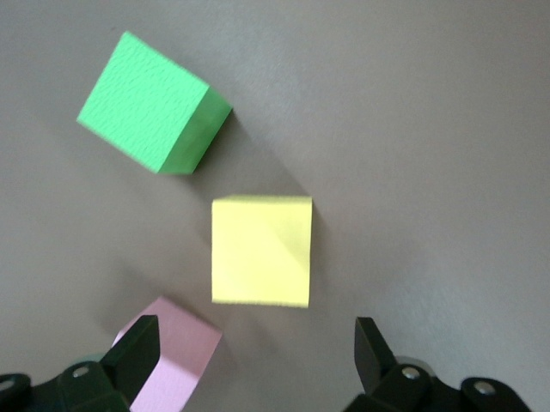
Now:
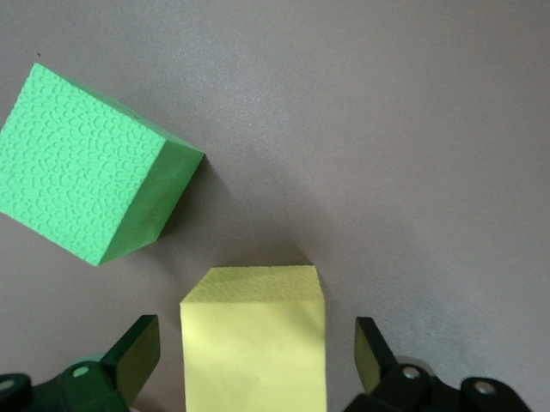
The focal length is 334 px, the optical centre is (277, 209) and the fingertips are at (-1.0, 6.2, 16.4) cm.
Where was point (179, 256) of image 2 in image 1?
[208, 186]
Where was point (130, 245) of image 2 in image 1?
[178, 165]
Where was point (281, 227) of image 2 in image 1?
[287, 166]
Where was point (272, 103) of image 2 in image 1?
[285, 71]
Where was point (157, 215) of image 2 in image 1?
[196, 150]
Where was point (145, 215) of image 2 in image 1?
[189, 144]
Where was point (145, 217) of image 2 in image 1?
[189, 146]
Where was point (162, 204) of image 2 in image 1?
[200, 141]
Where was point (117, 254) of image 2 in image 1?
[170, 168]
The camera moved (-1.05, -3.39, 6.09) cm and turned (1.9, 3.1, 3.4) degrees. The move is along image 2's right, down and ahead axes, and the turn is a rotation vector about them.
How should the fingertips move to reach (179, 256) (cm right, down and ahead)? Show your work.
In image 1: (208, 186)
Lens distortion: small
Without the rotation = (208, 186) rotated by (-1.9, -3.1, -3.4) degrees = (188, 202)
Disparity in y = 202 - 256 = -54 px
Pixels from centre = 202 - 209 = -7 px
Depth = (focal length * move down - pixels from centre * move ahead) / disparity = (334 * (-3.39) - (-7) * 6.09) / (-54) = (-1132.26 - (-42.63)) / (-54) = -1089.63 / (-54) = 20.2 cm
Right of the camera = (x - centre x) * depth / focal length = (179 - 277) * 20.2 / 334 = -5.9 cm
Down from the camera = (y - centre y) * depth / focal length = (256 - 209) * 20.2 / 334 = 2.8 cm
From the fingertips = (right, down, depth) - fingertips = (-5.9, 2.8, 20.2) - (-1.0, 6.2, 16.4) = (-4.9, -3.4, 3.8) cm
Would the fingertips close on that exact spot? no
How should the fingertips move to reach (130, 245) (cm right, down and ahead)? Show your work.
In image 1: (178, 165)
Lens distortion: small
Without the rotation = (178, 165) rotated by (-1.9, -3.1, -3.4) degrees = (156, 182)
Disparity in y = 182 - 245 = -63 px
Pixels from centre = 182 - 209 = -27 px
Depth = (focal length * move down - pixels from centre * move ahead) / disparity = (334 * (-3.39) - (-27) * 6.09) / (-63) = (-1132.26 - (-164.43)) / (-63) = -967.83 / (-63) = 15.4 cm
Right of the camera = (x - centre x) * depth / focal length = (130 - 277) * 15.4 / 334 = -6.8 cm
Down from the camera = (y - centre y) * depth / focal length = (245 - 209) * 15.4 / 334 = 1.7 cm
From the fingertips = (right, down, depth) - fingertips = (-6.8, 1.7, 15.4) - (-1.0, 6.2, 16.4) = (-5.8, -4.5, -1.0) cm
Would the fingertips close on that exact spot? no
